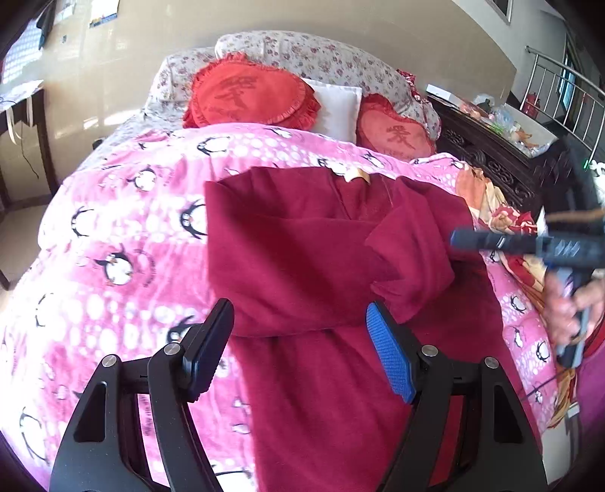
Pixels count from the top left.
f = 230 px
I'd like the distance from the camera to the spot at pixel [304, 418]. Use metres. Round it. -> 0.15 m
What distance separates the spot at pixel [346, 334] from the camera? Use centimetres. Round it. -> 21 cm
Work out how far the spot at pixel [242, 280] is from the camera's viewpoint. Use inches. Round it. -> 8 in
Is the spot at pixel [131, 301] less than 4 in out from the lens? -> No
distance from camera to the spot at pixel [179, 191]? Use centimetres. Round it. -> 25 cm
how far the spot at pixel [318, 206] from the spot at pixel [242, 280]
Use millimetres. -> 132 mm
